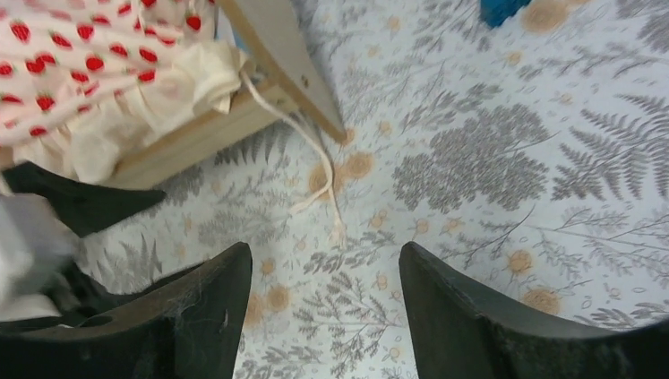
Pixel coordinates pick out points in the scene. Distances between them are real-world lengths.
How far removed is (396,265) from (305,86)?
0.639 feet

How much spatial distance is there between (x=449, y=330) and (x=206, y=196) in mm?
454

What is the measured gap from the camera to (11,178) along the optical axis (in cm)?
23.6

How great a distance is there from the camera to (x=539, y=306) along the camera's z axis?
0.335 m

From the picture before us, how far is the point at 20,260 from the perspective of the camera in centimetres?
17.1

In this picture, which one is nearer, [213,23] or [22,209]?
[22,209]

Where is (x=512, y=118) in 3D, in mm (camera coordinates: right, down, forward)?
(174, -69, 383)

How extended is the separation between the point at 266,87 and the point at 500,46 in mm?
246

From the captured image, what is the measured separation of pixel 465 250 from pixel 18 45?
46.4 cm

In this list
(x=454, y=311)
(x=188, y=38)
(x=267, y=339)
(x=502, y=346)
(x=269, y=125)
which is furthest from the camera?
(x=269, y=125)

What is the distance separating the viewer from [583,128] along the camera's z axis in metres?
0.358

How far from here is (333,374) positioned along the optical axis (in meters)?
0.384

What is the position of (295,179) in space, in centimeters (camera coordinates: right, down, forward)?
(-4.7, -1.1, 45.7)

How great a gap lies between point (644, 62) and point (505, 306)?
0.388 meters

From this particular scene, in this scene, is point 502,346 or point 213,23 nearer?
point 502,346

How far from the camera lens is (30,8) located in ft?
1.204

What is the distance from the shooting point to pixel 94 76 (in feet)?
1.252

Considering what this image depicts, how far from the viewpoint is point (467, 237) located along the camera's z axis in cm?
37.0

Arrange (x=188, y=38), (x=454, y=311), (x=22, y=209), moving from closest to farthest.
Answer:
1. (x=454, y=311)
2. (x=22, y=209)
3. (x=188, y=38)

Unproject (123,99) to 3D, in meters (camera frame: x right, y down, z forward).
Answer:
(-0.201, -0.085, 0.366)

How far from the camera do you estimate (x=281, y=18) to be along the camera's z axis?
0.386 metres

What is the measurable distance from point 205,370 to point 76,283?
8.18 inches

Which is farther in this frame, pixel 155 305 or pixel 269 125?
pixel 269 125
